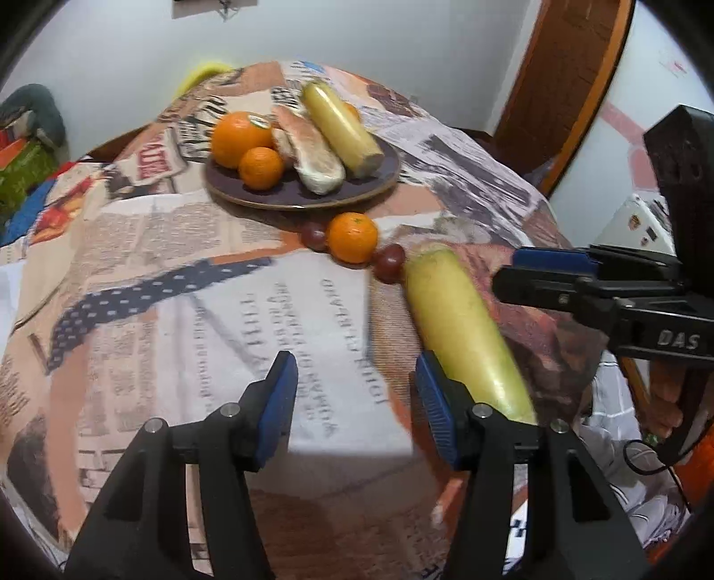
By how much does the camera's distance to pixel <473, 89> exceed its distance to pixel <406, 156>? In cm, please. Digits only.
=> 126.3
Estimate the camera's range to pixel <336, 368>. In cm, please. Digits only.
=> 13.0
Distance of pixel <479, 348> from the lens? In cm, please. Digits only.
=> 11.4
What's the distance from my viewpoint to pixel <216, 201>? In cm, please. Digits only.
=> 20.0
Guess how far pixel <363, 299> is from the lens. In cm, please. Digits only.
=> 15.9
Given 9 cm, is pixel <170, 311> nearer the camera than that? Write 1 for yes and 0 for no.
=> 0
